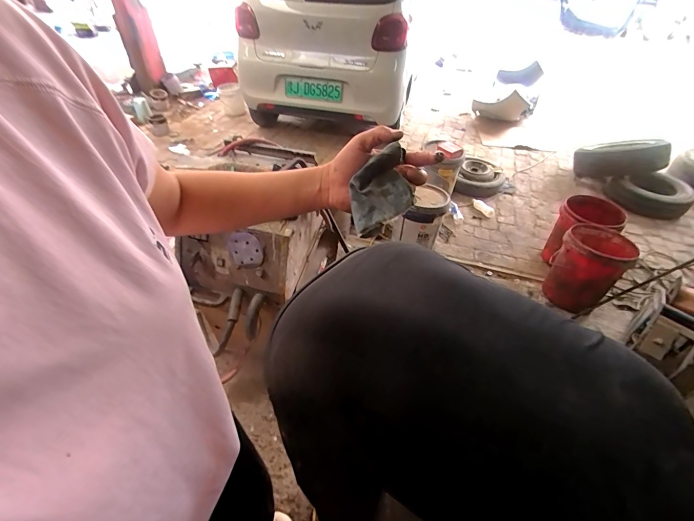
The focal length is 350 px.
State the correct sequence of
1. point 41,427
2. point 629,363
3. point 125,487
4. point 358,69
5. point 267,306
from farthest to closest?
point 358,69, point 267,306, point 629,363, point 125,487, point 41,427

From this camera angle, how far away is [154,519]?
0.865 ft

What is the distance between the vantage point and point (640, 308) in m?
1.67

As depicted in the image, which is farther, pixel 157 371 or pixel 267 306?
pixel 267 306

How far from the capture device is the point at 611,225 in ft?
5.49

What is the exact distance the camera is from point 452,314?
469 mm

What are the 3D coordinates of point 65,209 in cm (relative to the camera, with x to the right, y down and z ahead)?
(-15.2, -2.8, 18.8)

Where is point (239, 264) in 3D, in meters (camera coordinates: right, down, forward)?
(-0.340, 0.014, 1.092)

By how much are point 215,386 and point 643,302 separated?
207.0cm

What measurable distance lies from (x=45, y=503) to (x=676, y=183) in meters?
2.90

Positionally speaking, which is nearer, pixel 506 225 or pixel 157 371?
pixel 157 371

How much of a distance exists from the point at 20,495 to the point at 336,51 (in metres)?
2.89

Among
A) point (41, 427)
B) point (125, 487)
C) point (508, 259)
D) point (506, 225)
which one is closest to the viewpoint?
point (41, 427)

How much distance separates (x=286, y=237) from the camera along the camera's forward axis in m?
1.04

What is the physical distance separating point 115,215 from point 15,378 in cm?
10.6

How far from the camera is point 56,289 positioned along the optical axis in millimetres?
179

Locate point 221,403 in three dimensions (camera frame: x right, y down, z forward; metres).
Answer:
(-0.120, 0.137, 0.332)

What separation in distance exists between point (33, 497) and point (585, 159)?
294.4cm

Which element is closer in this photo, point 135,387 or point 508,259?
point 135,387

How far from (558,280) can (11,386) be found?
6.519 feet

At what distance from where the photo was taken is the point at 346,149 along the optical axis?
427 mm

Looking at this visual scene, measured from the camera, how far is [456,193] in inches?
99.19

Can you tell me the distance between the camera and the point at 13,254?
0.16m
